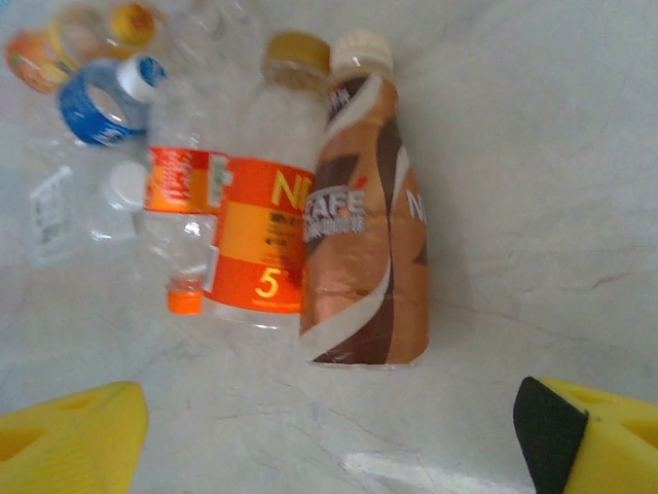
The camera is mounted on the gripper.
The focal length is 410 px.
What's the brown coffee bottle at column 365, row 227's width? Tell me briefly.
It measures about 2.0 inches.

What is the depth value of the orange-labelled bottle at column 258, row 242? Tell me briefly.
About 7.9 inches.

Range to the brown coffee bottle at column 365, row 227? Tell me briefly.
Roughly 6.6 inches from the viewpoint.

